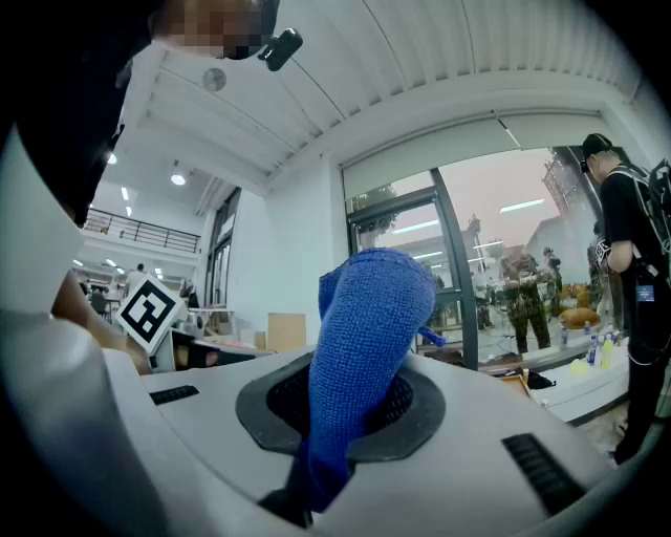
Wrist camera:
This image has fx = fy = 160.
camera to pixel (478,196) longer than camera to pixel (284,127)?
No.

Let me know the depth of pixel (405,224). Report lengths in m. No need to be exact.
Its depth is about 1.3 metres.

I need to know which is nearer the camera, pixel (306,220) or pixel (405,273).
I'd say pixel (405,273).

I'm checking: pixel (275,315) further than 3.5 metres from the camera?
No.

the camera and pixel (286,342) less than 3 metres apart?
Yes.

